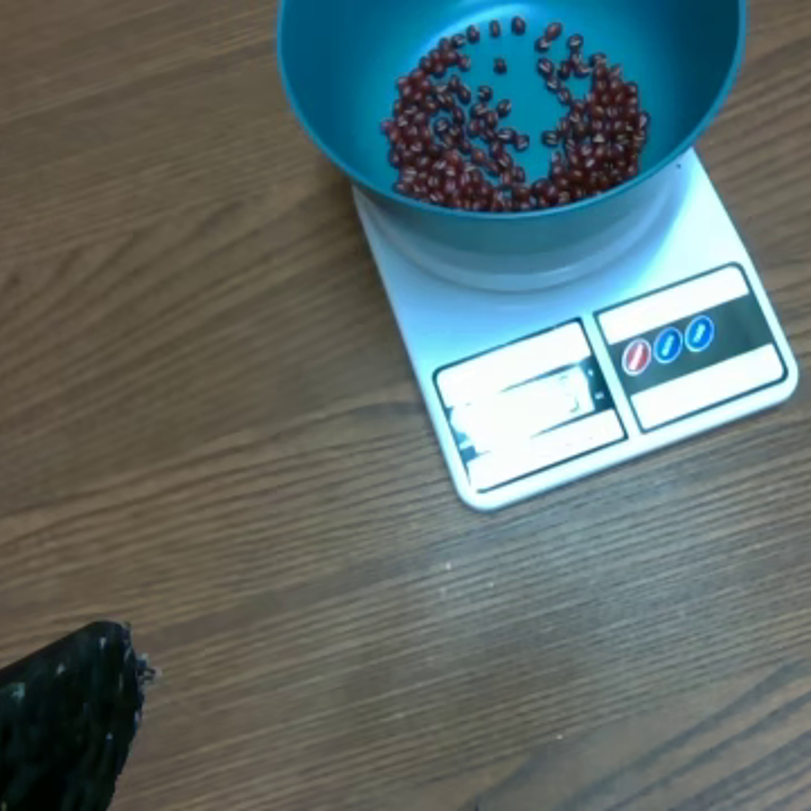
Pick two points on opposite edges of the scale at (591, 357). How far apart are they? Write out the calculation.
True size ≈ 15.1 cm
Edges: (408, 355), (736, 235)
Size in pixels = sqrt((736 - 408)^2 + (355 - 235)^2) = 349 px
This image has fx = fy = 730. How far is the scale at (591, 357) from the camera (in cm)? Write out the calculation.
Distance = focal length * true size / size in pixels = 730 * 15.1 / 349 = 31.6 cm
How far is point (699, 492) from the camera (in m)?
0.309
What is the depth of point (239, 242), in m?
0.355
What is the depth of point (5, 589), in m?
0.313
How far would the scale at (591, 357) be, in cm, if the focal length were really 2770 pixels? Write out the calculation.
Distance = focal length * true size / size in pixels = 2770 * 15.1 / 349 = 119.8 cm
